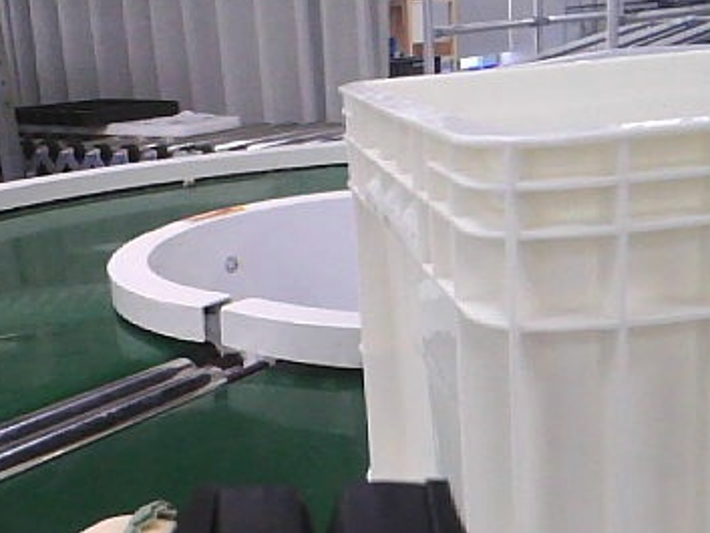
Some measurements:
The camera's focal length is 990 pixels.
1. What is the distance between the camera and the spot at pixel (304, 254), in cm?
It's roughly 124.3 centimeters from the lens.
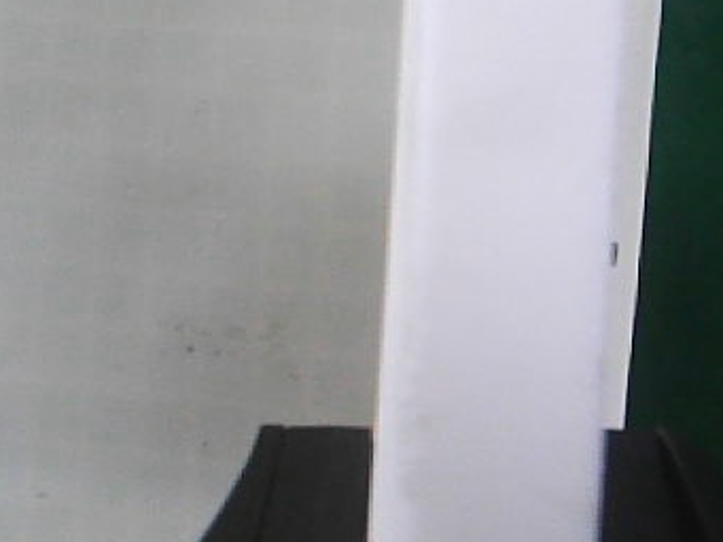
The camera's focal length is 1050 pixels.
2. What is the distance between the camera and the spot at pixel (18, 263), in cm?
It's roughly 34.7 centimeters from the lens.
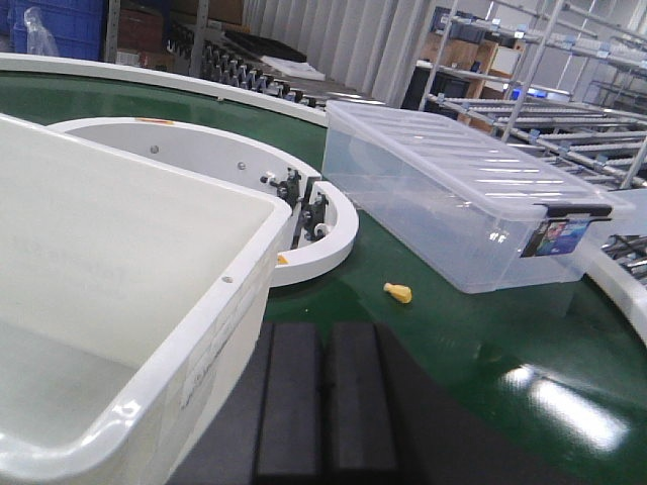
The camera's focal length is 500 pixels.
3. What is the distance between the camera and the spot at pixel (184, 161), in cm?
It's roughly 118.4 centimeters from the lens.
